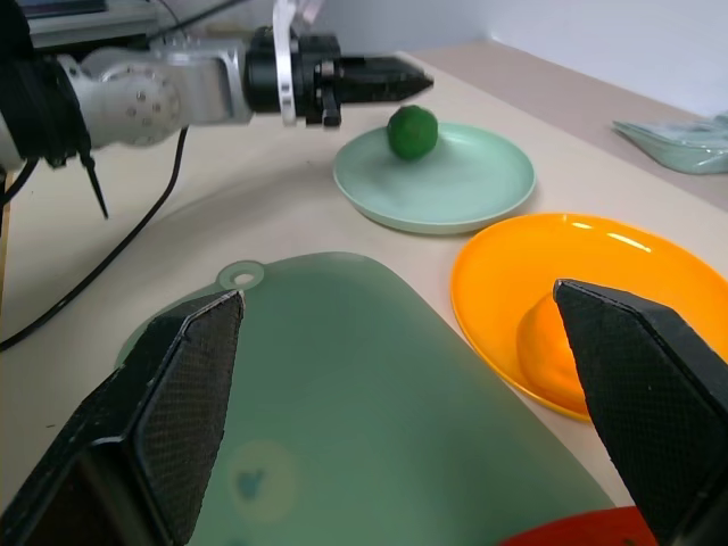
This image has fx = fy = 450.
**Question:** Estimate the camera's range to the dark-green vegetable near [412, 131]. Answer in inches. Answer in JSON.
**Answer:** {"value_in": 17.6}

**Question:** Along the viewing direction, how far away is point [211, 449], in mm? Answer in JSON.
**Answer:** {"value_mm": 78}

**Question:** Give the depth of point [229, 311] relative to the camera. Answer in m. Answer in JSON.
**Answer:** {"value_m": 0.091}

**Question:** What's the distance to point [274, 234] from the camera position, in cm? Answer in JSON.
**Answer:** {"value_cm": 39.1}

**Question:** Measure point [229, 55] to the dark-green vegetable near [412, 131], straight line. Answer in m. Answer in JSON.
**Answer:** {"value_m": 0.192}

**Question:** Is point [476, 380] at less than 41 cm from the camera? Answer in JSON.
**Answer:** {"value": true}

